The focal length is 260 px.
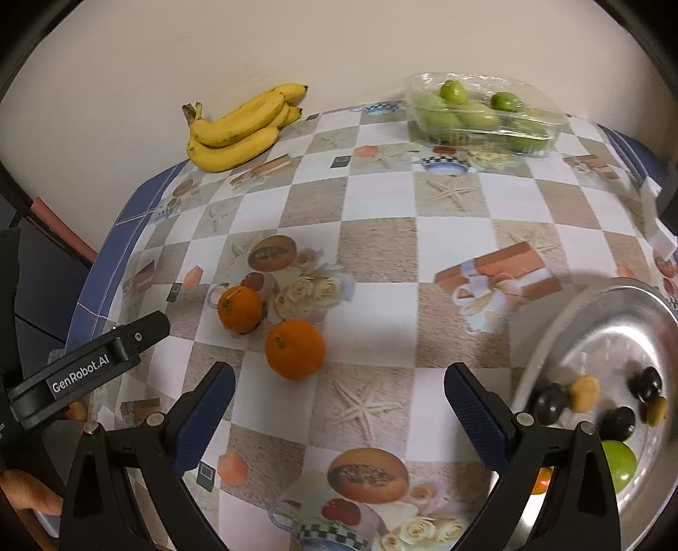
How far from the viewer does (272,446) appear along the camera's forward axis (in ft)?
0.522

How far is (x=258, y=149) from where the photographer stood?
32.8cm

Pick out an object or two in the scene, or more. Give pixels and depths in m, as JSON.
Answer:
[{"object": "table", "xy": [381, 246], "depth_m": 0.205}, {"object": "bananas", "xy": [237, 126], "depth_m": 0.300}, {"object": "metal bowl", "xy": [551, 339], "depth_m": 0.109}]

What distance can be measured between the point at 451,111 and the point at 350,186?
0.139 meters

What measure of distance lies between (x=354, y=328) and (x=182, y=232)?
283 millimetres

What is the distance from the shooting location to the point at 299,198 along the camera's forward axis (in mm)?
260

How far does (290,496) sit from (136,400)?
0.696 feet

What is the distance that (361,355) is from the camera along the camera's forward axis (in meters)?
0.173

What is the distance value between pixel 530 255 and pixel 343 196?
0.585ft

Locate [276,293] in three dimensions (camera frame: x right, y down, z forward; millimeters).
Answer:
(-52, 1, 217)

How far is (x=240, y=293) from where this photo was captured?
0.190 meters

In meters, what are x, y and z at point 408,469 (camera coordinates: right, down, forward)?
(0.044, 0.111, 0.130)

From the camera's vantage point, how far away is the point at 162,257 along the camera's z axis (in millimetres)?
301

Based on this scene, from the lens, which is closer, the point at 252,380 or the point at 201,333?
the point at 252,380

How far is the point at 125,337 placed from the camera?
89 mm

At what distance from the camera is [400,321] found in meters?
0.175

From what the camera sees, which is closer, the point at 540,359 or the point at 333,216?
the point at 540,359
